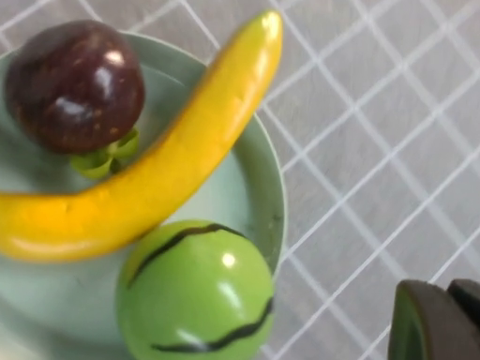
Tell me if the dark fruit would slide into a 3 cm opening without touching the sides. No.
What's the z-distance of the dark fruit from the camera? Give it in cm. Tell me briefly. Approximately 25.5 cm.
